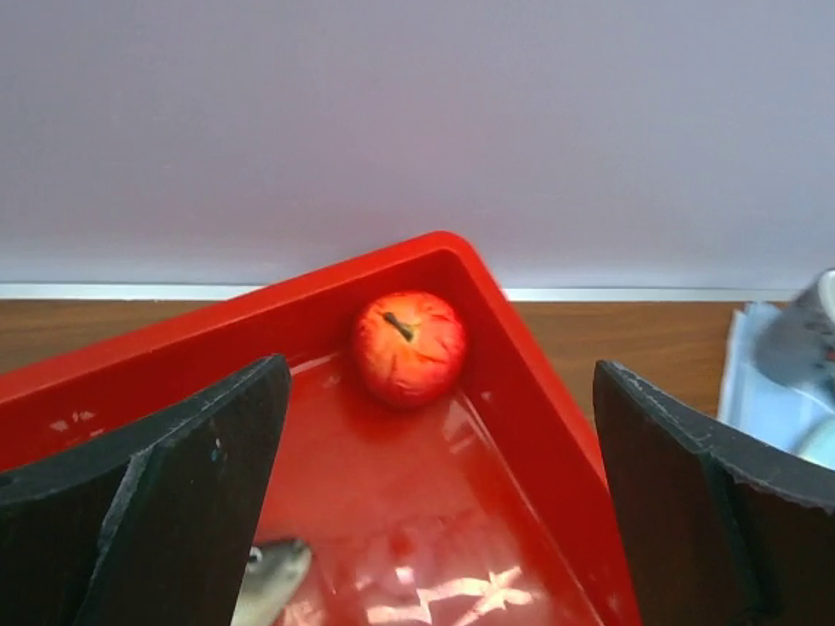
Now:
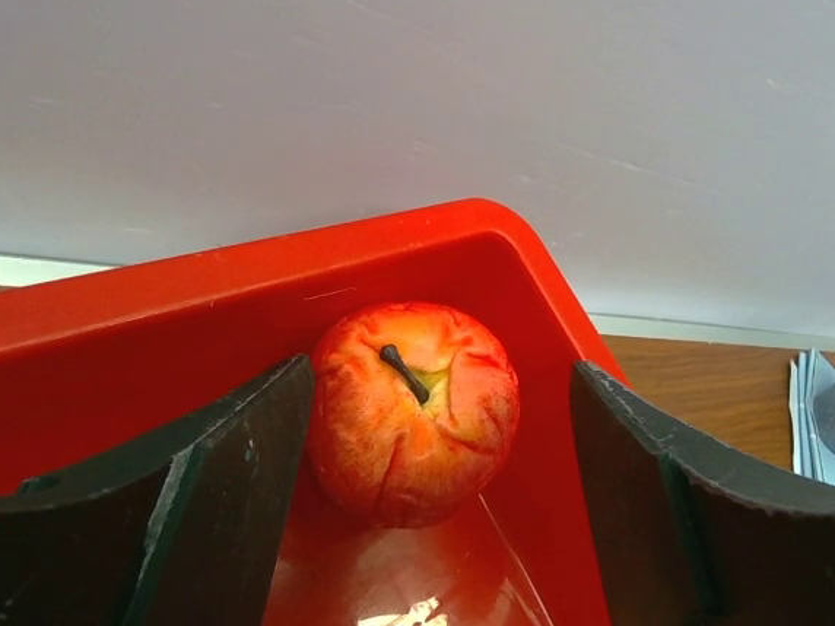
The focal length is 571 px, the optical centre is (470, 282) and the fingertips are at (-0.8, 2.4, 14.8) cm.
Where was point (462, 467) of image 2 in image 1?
[427, 370]
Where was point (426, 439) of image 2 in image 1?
[408, 356]
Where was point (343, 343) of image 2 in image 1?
[367, 314]
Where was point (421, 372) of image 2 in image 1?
[407, 325]
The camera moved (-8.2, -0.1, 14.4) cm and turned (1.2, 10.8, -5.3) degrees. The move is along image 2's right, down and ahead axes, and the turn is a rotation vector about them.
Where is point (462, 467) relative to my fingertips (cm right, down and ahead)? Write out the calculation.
Match in image 1: (427, 370)
Lens distortion: small
With the camera's turn undone = (427, 370) rotated by (-1.2, -10.8, 5.3) degrees = (307, 376)
Disparity in x = 307 - 462 = -155 px
Pixels from centre = 307 - 470 = -163 px
Depth = (focal length · move right - pixels from centre · move ahead) / disparity = (571 · (-8.2) - (-163) · 14.4) / (-155) = (-4682.2 - (-2347.2)) / (-155) = -2335 / (-155) = 15.1 cm
Right of the camera = (x - centre x) · depth / focal length = (462 - 470) · 15.1 / 571 = -0.2 cm
Down from the camera = (y - centre y) · depth / focal length = (467 - 282) · 15.1 / 571 = 4.9 cm
Offset = (right, down, depth) - fingertips = (-0.2, 4.9, 15.1) - (-0.8, 2.4, 14.8) = (0.6, 2.5, 0.3) cm
Between the fingers? maybe
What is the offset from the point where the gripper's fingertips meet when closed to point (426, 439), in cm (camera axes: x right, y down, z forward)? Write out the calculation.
Match in image 1: (408, 356)
Lens distortion: small
With the camera's turn undone = (408, 356) rotated by (-1.2, -10.8, 5.3) degrees = (288, 360)
Disparity in x = 288 - 426 = -138 px
Pixels from centre = 288 - 470 = -182 px
Depth = (focal length · move right - pixels from centre · move ahead) / disparity = (571 · (-8.2) - (-182) · 14.4) / (-138) = (-4682.2 - (-2620.8)) / (-138) = -2061.4 / (-138) = 14.9 cm
Right of the camera = (x - centre x) · depth / focal length = (426 - 470) · 14.9 / 571 = -1.1 cm
Down from the camera = (y - centre y) · depth / focal length = (439 - 282) · 14.9 / 571 = 4.1 cm
Offset = (right, down, depth) - fingertips = (-1.1, 4.1, 14.9) - (-0.8, 2.4, 14.8) = (-0.3, 1.7, 0.1) cm
Between the fingers? maybe
